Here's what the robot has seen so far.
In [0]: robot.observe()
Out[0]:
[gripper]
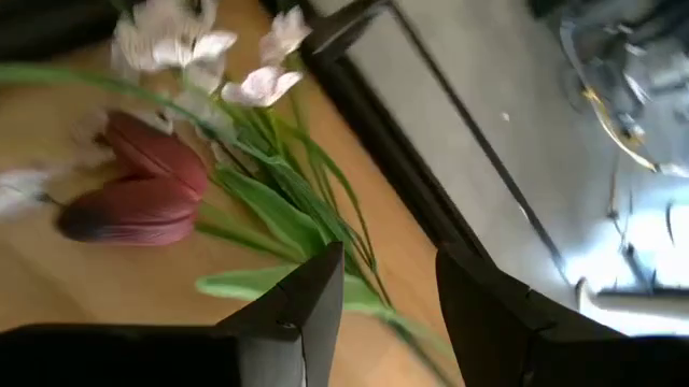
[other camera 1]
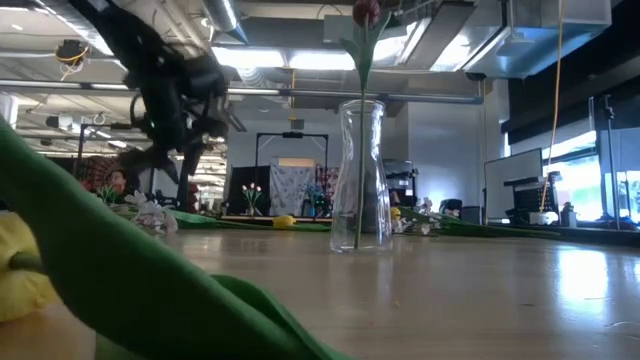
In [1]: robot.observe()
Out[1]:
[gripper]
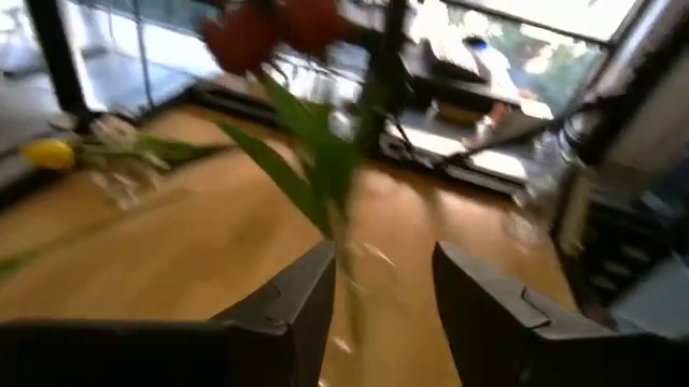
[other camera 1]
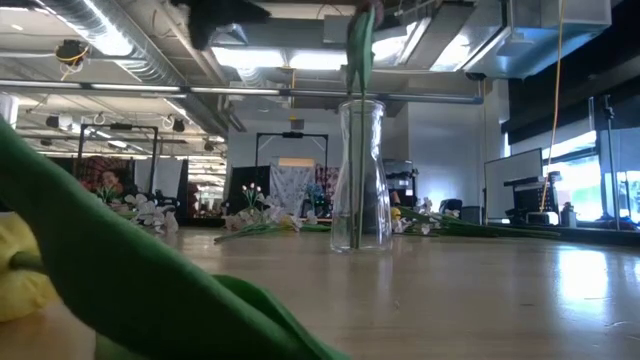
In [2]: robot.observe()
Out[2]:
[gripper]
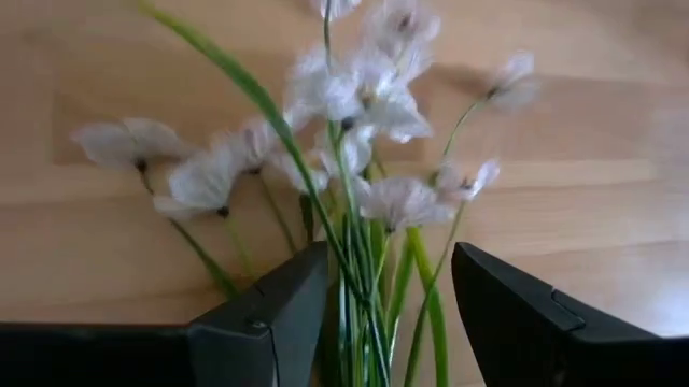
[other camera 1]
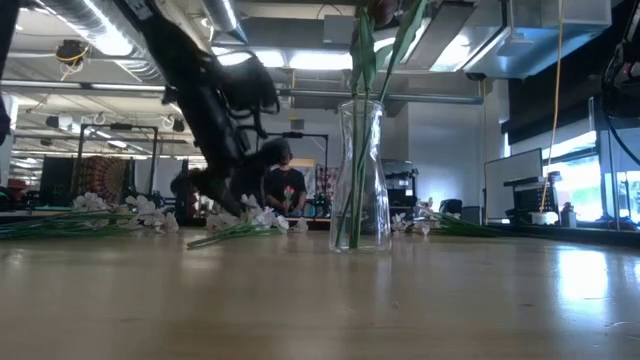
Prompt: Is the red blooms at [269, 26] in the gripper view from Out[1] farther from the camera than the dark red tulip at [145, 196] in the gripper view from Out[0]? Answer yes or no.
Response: Yes

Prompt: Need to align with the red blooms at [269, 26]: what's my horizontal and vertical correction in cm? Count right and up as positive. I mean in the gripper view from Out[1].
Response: [-5.2, 7.8]

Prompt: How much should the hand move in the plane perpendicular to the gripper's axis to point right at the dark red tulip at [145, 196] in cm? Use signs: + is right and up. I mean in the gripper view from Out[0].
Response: [-9.3, 0.7]

